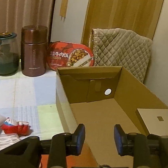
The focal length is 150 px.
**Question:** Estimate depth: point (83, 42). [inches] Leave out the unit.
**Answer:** 29.0

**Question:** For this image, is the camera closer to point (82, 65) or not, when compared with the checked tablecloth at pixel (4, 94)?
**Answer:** No

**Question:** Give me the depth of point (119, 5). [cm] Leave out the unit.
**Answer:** 68.8

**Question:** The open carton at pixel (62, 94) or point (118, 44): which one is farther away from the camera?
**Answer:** point (118, 44)

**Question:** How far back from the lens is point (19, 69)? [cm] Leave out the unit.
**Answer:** 62.5

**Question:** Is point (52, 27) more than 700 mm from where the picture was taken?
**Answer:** Yes

